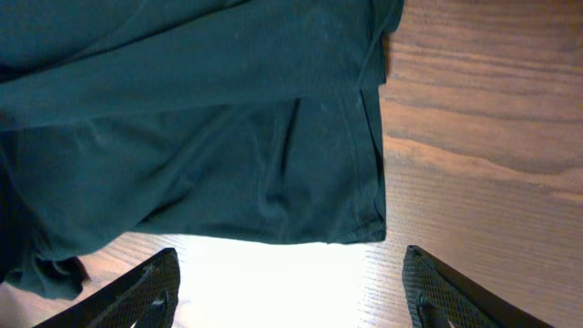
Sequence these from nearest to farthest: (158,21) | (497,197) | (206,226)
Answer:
(497,197), (158,21), (206,226)

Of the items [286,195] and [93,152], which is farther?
[93,152]

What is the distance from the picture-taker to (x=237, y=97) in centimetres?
24.7

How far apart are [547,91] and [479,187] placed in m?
0.079

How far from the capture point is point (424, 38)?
0.210 meters

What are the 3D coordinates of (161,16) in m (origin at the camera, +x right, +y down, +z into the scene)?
(-0.106, -0.122, 0.245)

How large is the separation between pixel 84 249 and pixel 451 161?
1.226 ft

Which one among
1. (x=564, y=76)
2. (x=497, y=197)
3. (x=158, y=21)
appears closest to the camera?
(x=564, y=76)

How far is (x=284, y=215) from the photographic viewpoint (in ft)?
0.861

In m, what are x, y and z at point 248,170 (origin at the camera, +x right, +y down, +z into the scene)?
(-0.036, 0.007, 0.262)

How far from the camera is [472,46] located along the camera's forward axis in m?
0.204

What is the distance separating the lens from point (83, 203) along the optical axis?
31.1 cm

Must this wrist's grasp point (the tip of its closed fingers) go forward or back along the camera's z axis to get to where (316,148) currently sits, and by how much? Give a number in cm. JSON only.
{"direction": "forward", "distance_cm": 15.0}

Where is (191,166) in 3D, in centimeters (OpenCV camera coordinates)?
(-9.0, 0.3, 27.4)

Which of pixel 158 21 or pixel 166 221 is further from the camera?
pixel 166 221

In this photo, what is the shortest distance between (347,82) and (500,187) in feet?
0.463

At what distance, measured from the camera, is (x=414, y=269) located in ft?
0.280

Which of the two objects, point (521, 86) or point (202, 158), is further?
point (202, 158)

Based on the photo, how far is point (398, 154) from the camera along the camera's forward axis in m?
0.234

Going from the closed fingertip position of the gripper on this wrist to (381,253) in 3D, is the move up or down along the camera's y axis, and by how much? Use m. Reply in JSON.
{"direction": "down", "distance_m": 0.045}

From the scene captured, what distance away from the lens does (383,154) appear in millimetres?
236

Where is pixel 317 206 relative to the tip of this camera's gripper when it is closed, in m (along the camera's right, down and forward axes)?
(0.025, 0.003, 0.159)

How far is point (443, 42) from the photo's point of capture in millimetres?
208

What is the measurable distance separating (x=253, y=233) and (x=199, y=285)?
9.4 cm

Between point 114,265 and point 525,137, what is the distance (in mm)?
410

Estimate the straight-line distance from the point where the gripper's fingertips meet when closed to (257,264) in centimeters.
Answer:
20.5

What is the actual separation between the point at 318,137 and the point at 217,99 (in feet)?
0.301
